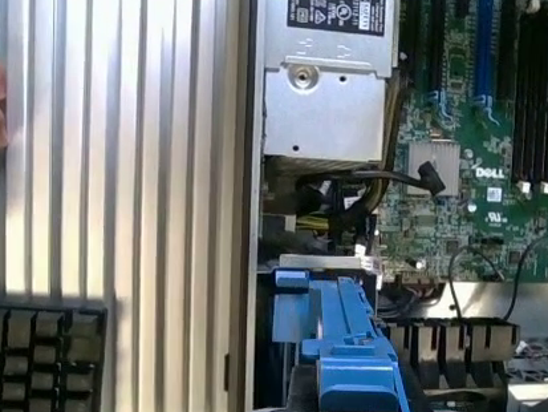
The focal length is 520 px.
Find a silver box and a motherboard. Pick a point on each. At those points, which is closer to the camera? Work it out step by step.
Silver box: at (323, 96), depth ≈ 27.0 cm
Motherboard: at (542, 109), depth ≈ 45.0 cm
Comparison: 27.0 < 45.0
Answer: silver box
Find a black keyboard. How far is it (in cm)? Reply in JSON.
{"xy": [8, 384], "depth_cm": 37.9}
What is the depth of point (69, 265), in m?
0.416
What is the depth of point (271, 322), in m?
0.294
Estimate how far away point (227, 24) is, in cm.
42.6
